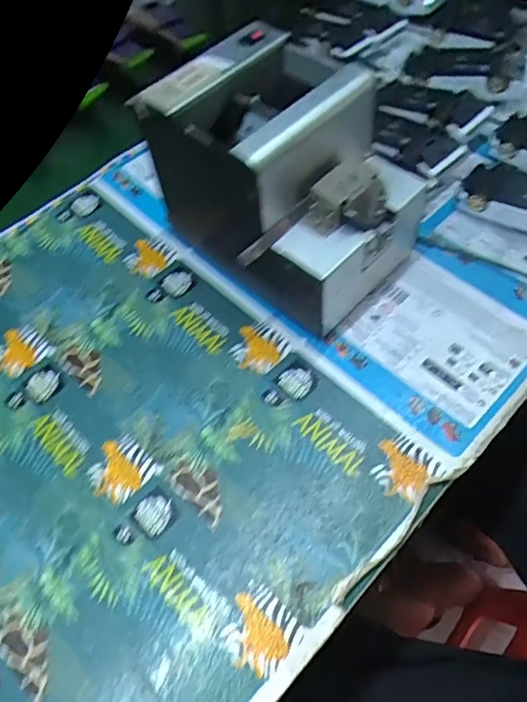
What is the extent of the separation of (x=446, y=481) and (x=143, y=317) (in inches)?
10.64

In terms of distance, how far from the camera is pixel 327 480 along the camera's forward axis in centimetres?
35.8

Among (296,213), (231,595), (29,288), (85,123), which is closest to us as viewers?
(231,595)

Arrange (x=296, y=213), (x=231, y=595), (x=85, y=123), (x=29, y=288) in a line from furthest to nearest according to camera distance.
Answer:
(x=85, y=123) > (x=29, y=288) > (x=296, y=213) > (x=231, y=595)

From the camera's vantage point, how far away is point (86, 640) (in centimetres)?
32.1

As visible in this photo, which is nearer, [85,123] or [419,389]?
[419,389]

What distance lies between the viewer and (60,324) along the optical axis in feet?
1.470

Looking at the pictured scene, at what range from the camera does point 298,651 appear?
0.308m

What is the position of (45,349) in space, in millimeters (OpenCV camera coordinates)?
(-182, -1, 435)

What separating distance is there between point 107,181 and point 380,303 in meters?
0.313

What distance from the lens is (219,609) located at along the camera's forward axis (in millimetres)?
324

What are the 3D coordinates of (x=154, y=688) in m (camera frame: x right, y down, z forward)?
(-0.064, 0.198, 0.305)

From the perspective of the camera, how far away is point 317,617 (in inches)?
12.52

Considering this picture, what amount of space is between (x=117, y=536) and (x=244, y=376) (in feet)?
0.481

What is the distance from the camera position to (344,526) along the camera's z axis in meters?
0.343

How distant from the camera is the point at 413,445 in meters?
0.367

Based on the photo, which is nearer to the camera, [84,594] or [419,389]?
[84,594]

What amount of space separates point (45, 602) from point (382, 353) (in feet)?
0.957

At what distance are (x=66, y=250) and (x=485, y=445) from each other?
0.400 m

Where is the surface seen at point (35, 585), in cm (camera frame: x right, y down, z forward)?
(-14.8, 15.3, 33.8)

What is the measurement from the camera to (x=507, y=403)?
0.376m

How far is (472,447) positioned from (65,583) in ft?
0.939

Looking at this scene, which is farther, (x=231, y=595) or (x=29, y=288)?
(x=29, y=288)
